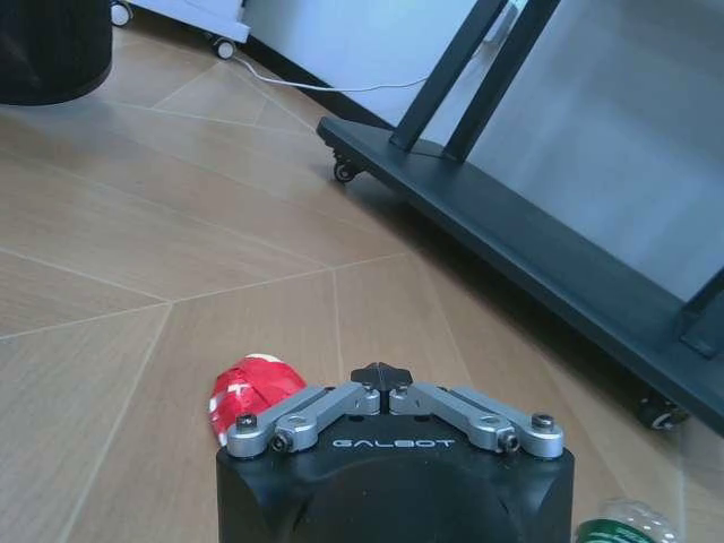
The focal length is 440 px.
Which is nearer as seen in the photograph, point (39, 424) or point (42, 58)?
point (39, 424)

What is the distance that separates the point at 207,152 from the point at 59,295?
361mm

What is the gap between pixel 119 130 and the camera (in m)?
0.538

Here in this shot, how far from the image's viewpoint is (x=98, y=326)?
0.944 ft

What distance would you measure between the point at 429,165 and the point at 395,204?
0.290ft

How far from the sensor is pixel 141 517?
20.9cm

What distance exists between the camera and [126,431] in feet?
0.782

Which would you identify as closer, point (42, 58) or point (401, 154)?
point (42, 58)

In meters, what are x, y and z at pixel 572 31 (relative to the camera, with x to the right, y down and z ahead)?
(0.421, -0.474, 0.856)

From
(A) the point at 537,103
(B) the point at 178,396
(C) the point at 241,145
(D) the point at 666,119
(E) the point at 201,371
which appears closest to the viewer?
(B) the point at 178,396

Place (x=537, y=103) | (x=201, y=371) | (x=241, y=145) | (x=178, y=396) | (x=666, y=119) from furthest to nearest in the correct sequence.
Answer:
(x=537, y=103), (x=666, y=119), (x=241, y=145), (x=201, y=371), (x=178, y=396)

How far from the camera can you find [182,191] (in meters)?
0.484

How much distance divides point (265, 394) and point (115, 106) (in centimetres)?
51.9

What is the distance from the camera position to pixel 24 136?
0.433 meters

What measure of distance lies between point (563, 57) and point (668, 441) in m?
0.726

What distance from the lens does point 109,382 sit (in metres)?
0.257

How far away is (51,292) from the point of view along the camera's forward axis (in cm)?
29.2

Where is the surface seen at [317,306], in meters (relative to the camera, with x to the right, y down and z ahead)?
(-0.038, 0.030, 0.418)

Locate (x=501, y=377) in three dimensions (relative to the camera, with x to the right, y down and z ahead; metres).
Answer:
(0.151, 0.108, 0.462)

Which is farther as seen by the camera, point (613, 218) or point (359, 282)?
point (613, 218)

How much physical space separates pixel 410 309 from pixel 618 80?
0.678m

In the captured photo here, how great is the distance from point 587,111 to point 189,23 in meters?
0.894

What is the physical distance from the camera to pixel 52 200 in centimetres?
37.1
